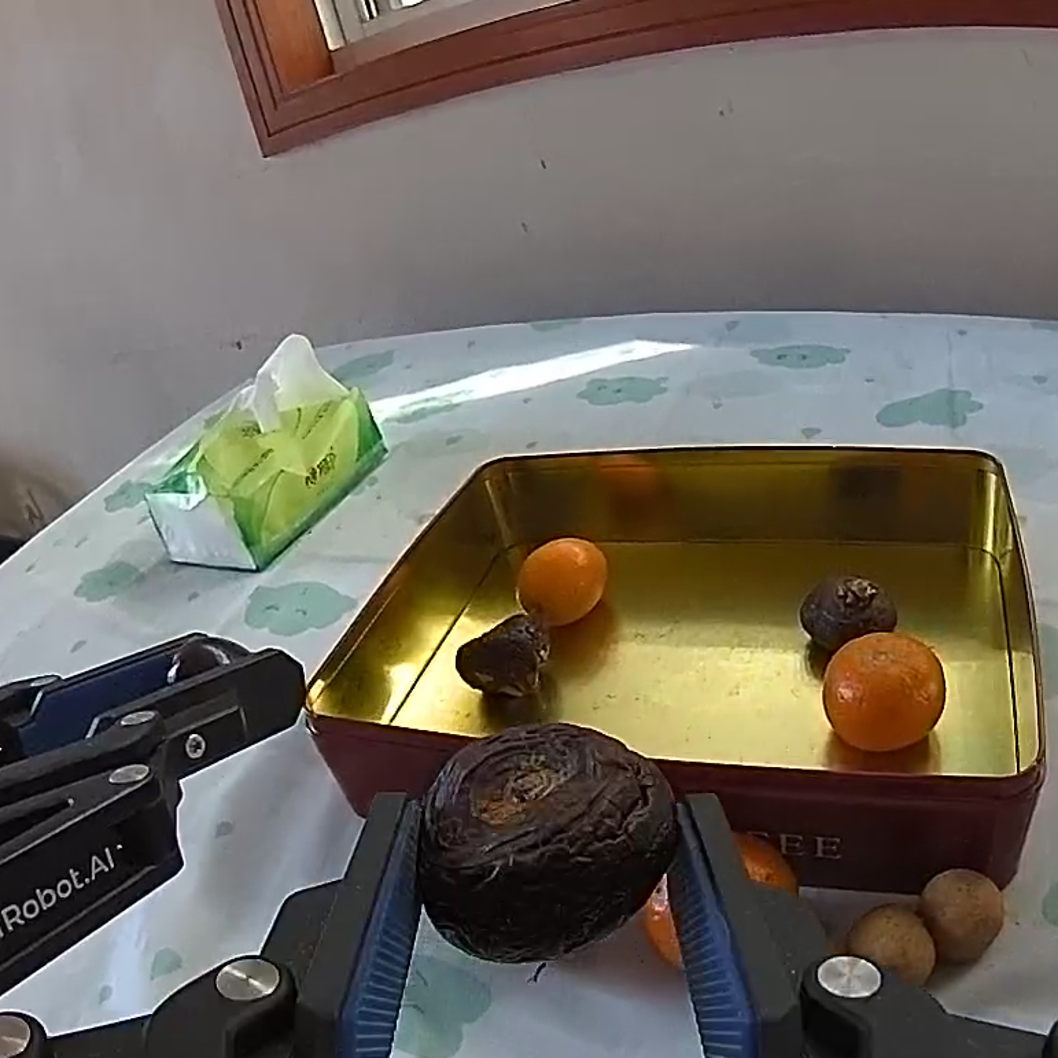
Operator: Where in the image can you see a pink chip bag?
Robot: No pink chip bag in view, so I can't say.
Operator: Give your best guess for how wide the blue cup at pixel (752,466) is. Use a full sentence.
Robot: I can't see the blue cup here.
